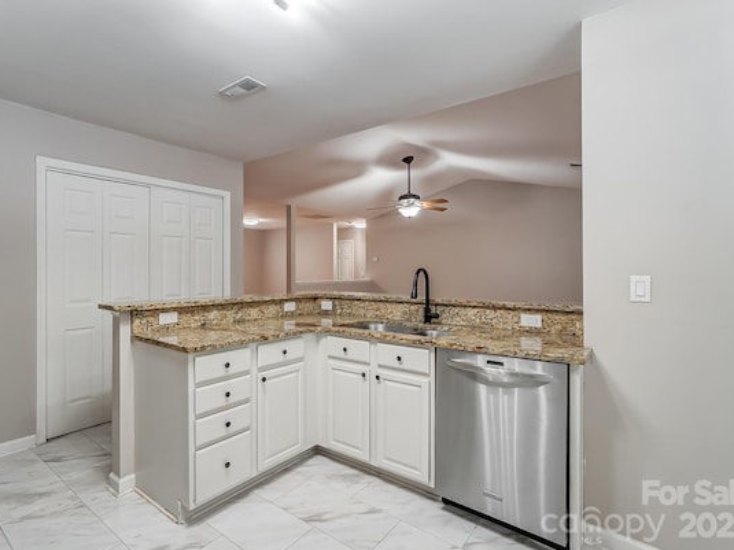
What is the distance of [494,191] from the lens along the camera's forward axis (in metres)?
8.05

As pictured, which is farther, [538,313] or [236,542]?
[538,313]

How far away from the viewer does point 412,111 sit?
3045mm

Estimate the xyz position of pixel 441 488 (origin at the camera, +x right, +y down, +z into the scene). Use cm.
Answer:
(38, 113, 212)

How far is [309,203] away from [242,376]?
554 centimetres

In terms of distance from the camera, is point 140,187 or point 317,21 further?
point 140,187

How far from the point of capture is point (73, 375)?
10.0 ft

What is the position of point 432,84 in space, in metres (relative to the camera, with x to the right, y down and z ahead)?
(0.42, -1.25, 2.58)

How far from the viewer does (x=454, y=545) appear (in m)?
1.87

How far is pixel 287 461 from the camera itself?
2.47m

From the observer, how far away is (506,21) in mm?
1932

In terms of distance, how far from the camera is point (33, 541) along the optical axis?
1.78 metres

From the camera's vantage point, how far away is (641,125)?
1.81 m

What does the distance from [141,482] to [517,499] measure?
6.53ft

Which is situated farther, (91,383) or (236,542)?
(91,383)

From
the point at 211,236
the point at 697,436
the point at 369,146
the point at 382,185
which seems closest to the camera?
the point at 697,436

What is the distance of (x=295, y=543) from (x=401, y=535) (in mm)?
504

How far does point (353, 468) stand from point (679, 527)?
64.1 inches

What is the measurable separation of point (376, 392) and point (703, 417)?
1.48 metres

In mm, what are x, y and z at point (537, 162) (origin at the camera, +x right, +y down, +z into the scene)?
(2305, -1542, 5510)

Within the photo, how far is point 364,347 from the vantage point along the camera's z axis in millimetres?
2426

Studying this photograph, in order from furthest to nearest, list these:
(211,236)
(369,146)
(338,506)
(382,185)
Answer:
(382,185), (369,146), (211,236), (338,506)

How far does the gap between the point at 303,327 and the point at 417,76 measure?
1.75 meters
